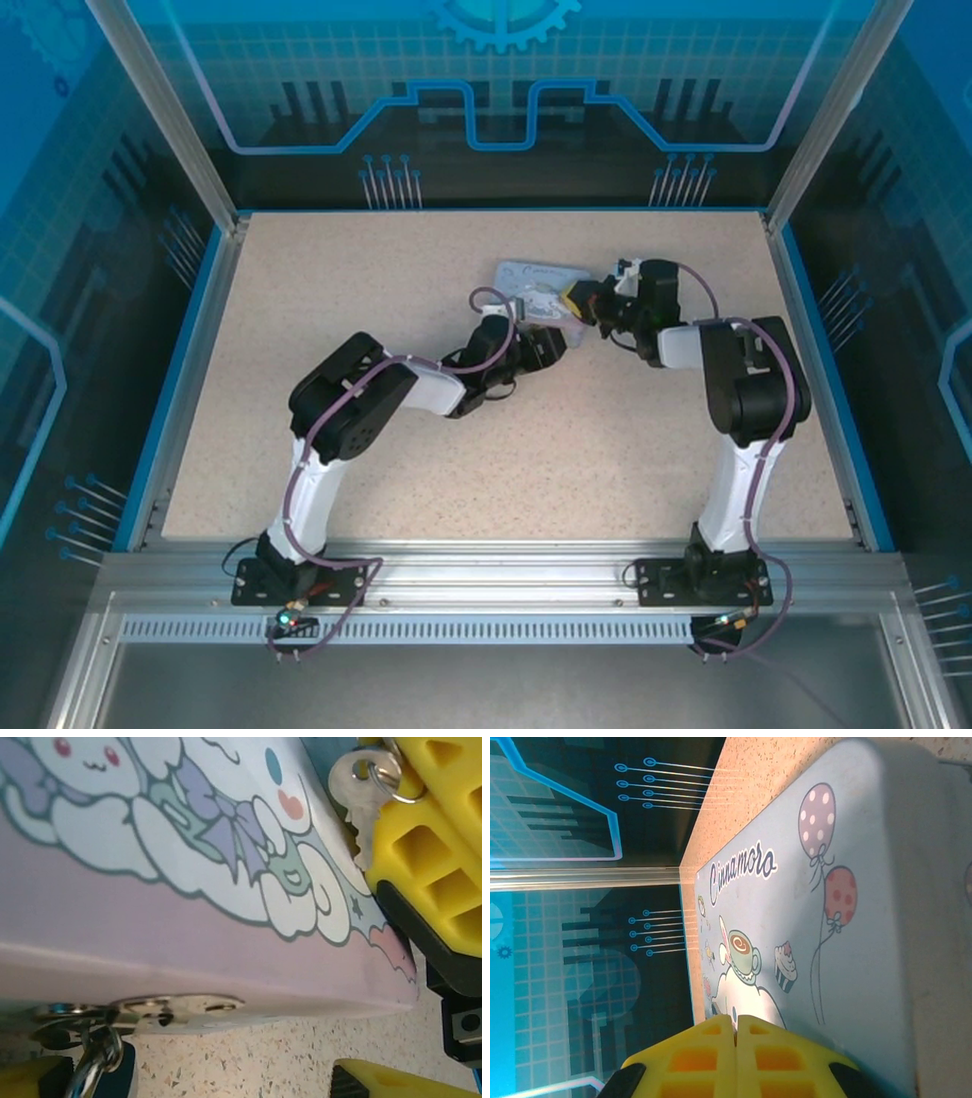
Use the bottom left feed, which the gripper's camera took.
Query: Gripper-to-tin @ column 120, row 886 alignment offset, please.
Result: Adjust 0.3 in to the left and 2.3 in up.
